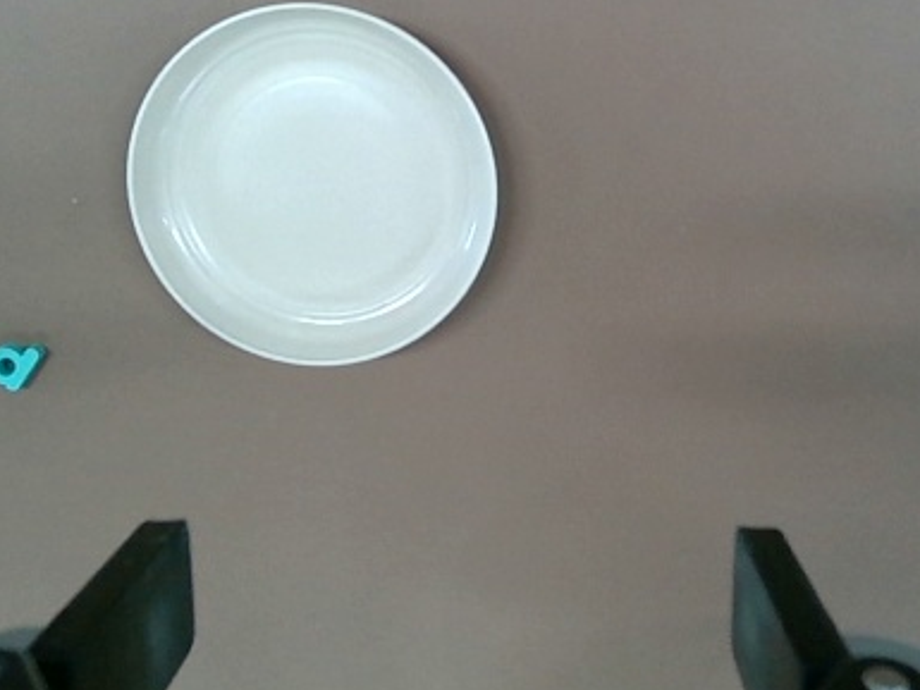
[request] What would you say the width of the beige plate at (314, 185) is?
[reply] Approximately 7.8in.
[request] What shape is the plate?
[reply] Round.
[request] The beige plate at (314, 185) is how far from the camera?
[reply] The depth is 20.2in.
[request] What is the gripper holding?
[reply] Nothing, it is empty.
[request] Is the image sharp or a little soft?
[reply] A little soft and grainy.
